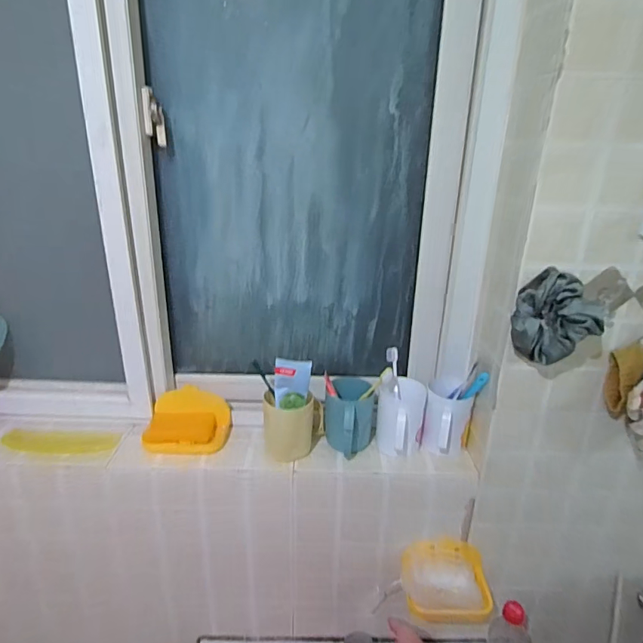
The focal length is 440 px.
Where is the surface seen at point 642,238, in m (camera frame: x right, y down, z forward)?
(0.402, -0.104, 0.548)

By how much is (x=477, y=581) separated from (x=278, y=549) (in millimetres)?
332

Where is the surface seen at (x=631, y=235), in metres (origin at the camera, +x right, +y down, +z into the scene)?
(0.390, -0.108, 0.551)

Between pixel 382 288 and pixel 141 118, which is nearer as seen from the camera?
pixel 141 118

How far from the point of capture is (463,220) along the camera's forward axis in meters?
0.687

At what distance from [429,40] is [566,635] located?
1034mm

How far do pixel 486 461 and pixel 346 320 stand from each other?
0.328 metres

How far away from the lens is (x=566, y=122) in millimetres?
510

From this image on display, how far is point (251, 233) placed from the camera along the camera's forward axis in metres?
0.742

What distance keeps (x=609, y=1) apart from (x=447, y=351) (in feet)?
1.649

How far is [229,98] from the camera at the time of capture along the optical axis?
0.671 meters

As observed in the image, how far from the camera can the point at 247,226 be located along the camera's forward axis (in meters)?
0.737

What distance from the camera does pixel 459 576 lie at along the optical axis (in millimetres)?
714

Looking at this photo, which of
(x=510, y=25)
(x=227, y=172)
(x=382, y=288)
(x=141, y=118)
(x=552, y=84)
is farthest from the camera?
(x=382, y=288)

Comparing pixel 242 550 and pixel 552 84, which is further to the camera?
pixel 242 550

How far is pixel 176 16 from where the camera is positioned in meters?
0.628

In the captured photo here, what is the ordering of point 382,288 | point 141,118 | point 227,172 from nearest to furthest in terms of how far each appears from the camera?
point 141,118 < point 227,172 < point 382,288

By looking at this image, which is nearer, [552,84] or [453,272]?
[552,84]

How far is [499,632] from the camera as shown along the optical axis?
0.740 metres

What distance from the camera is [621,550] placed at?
74.1cm

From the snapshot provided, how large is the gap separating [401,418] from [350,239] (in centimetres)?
30.8

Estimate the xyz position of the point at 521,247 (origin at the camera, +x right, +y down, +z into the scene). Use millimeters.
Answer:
(262, -97, 576)

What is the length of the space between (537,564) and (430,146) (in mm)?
735
